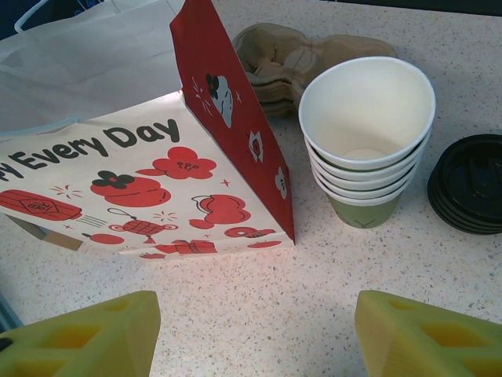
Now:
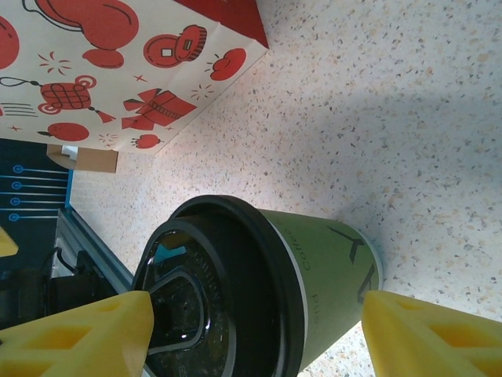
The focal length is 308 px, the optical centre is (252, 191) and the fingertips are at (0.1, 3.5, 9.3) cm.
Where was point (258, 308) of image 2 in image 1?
out of view
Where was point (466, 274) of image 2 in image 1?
out of view
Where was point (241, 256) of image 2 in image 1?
out of view
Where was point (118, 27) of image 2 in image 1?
[231, 218]
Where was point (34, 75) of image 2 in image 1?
[139, 215]
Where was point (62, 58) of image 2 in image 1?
[175, 216]
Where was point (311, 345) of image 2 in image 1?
out of view
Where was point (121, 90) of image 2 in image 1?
[185, 236]
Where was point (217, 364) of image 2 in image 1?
out of view
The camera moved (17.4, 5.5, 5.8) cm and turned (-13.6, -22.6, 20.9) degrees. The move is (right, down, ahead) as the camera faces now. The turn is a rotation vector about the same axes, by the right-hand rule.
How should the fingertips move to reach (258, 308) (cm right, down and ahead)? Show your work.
Match in image 1: out of view, so can't triangulate
Depth by eye ~ 9.6 cm
Right of the camera = (x - centre x) * depth / focal length = (258 - 252) * 9.6 / 308 = 0.2 cm
Down from the camera = (y - centre y) * depth / focal length = (308 - 191) * 9.6 / 308 = 3.6 cm
From the fingertips = (right, down, depth) - fingertips = (0.2, 3.6, 9.6) - (0.1, 3.5, 9.3) = (0.1, 0.1, 0.3) cm
Between the fingers? yes
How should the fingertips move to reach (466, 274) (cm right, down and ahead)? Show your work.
Match in image 1: out of view, so can't triangulate
Depth by eye ~ 15.2 cm
Right of the camera = (x - centre x) * depth / focal length = (466 - 252) * 15.2 / 308 = 10.6 cm
Down from the camera = (y - centre y) * depth / focal length = (274 - 191) * 15.2 / 308 = 4.1 cm
From the fingertips = (right, down, depth) - fingertips = (10.6, 4.1, 15.2) - (0.1, 3.5, 9.3) = (10.5, 0.6, 5.9) cm
Between the fingers? no
